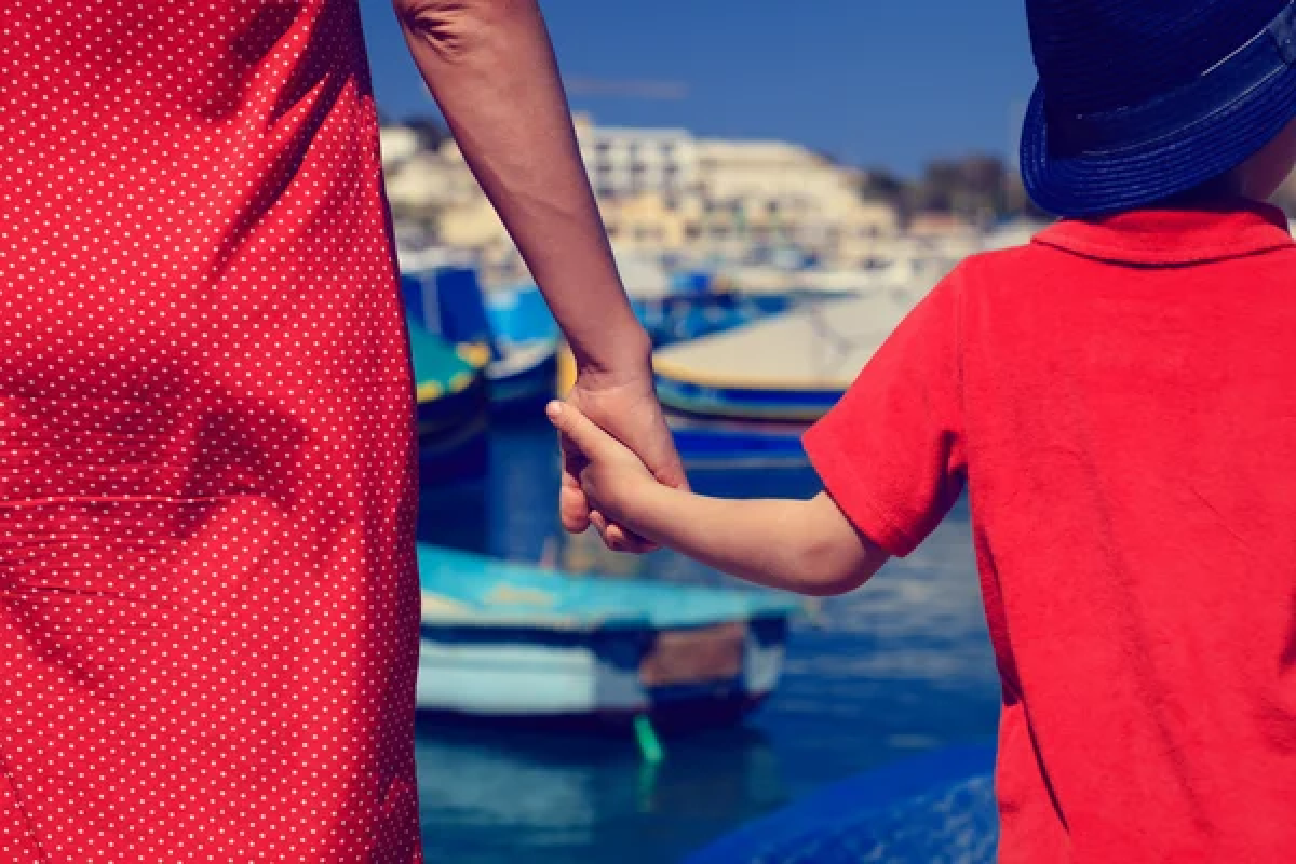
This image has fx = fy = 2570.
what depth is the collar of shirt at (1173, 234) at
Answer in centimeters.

About 162.4 centimeters

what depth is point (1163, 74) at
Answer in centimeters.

About 162.1 centimeters

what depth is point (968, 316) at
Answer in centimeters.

About 163.0 centimeters

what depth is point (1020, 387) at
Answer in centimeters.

About 162.1 centimeters

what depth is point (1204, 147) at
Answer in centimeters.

About 161.7 centimeters

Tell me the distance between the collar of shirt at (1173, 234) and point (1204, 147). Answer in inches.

About 2.2 inches

